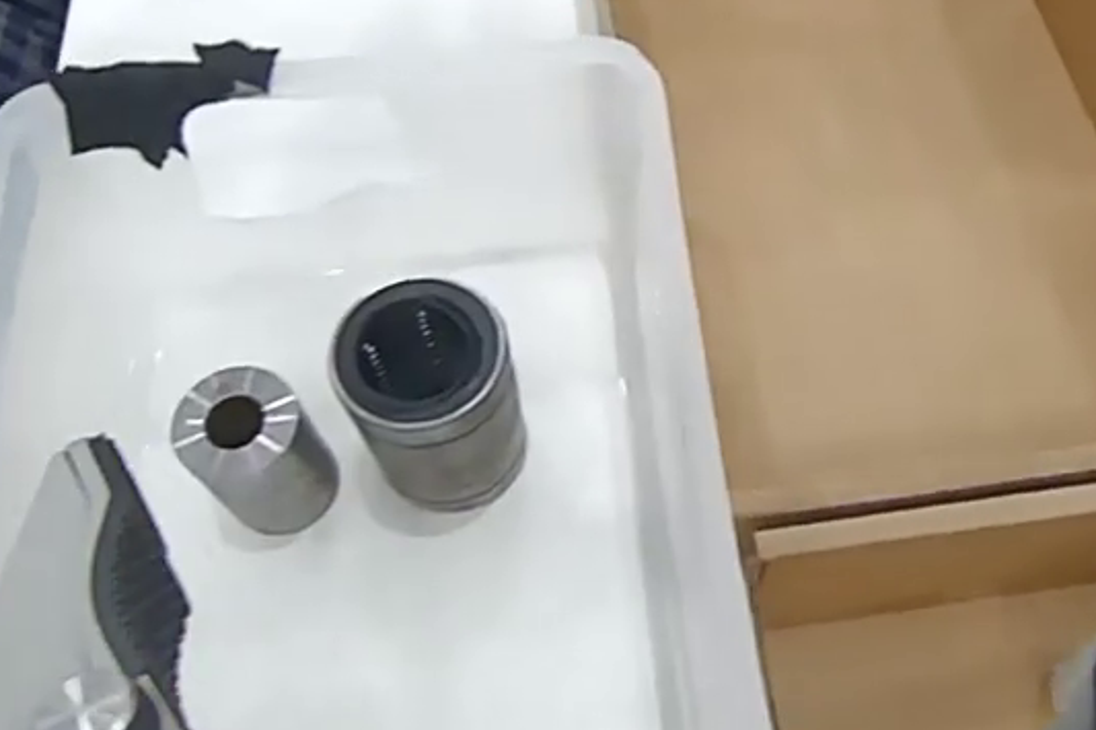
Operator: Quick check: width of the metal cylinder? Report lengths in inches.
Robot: 1.4
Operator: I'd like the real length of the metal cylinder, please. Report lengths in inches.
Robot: 2.3
